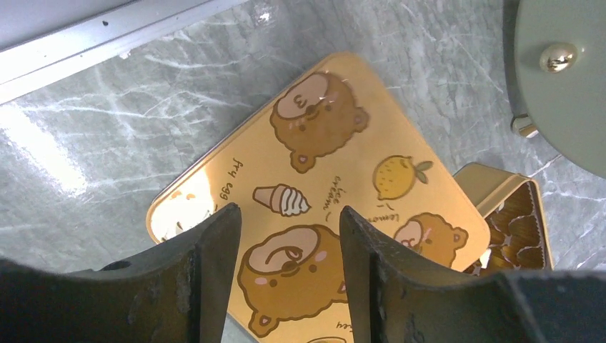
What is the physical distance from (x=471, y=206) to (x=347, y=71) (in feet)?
0.446

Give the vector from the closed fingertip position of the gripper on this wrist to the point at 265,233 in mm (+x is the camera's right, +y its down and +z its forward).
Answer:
(-19, 23, 59)

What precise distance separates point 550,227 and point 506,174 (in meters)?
0.210

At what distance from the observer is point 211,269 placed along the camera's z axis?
102mm

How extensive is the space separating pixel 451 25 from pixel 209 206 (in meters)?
0.248

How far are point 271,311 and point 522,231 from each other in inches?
9.79

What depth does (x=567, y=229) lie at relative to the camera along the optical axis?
16.93 inches

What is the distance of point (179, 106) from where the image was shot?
198 mm

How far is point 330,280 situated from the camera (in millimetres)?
220

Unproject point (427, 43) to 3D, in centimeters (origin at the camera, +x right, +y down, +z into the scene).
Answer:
(10.6, -11.0, 25.8)

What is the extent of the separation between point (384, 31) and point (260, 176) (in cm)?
15.0

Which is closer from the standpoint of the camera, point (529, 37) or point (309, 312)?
point (309, 312)

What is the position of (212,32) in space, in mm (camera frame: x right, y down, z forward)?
(-57, -89, 194)

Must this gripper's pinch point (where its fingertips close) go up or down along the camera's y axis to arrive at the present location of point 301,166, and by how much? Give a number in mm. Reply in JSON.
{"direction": "up", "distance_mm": 22}

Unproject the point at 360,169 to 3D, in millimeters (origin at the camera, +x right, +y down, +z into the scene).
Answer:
(40, -3, 213)

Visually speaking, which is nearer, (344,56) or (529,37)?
(344,56)

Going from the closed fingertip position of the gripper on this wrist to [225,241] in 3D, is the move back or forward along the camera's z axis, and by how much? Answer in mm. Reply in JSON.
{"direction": "back", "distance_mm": 31}

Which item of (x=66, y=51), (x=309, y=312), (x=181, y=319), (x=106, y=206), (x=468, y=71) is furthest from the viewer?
(x=468, y=71)

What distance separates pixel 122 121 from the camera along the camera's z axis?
0.615 feet

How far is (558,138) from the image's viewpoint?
0.274 metres

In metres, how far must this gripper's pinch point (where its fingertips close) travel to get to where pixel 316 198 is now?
0.063

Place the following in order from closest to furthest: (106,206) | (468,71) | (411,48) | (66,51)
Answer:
1. (66,51)
2. (106,206)
3. (411,48)
4. (468,71)

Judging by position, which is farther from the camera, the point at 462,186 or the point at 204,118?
the point at 462,186

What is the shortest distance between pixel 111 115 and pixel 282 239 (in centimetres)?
13.2

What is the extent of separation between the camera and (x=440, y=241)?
229mm

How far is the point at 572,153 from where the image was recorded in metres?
0.270

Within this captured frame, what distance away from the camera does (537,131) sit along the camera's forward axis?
0.947 ft
